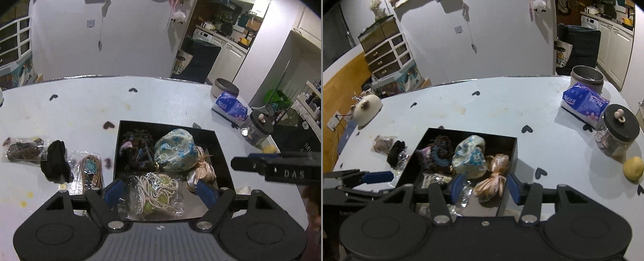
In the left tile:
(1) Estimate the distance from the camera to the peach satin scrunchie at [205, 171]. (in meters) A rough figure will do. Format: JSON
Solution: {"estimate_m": 0.28}
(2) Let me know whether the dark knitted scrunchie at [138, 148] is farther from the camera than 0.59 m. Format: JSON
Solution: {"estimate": false}
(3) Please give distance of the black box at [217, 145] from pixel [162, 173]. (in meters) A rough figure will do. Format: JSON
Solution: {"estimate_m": 0.13}
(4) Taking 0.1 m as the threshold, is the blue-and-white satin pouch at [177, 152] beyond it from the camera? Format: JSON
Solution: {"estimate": true}
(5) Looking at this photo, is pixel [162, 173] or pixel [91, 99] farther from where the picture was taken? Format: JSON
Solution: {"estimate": "pixel [91, 99]"}
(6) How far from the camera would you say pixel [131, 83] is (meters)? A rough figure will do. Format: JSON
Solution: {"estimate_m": 0.47}
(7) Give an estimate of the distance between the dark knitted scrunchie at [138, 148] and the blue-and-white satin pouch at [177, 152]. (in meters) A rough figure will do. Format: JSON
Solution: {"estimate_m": 0.07}
